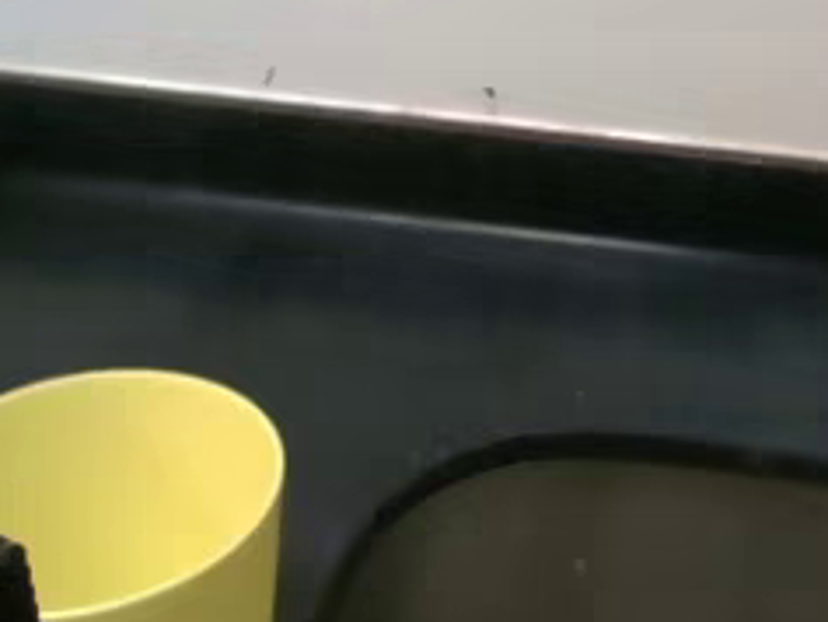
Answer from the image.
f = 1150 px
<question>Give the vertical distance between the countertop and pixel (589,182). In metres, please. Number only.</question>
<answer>0.026</answer>
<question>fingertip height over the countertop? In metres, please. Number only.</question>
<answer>0.168</answer>
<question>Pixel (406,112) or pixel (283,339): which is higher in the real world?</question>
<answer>pixel (406,112)</answer>
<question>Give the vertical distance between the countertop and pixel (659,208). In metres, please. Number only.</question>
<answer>0.018</answer>
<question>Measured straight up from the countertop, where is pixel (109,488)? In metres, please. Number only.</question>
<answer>0.058</answer>
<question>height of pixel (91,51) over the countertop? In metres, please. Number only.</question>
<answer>0.057</answer>
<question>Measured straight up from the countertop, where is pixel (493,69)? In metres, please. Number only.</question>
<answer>0.068</answer>
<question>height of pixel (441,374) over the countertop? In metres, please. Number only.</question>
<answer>0.000</answer>
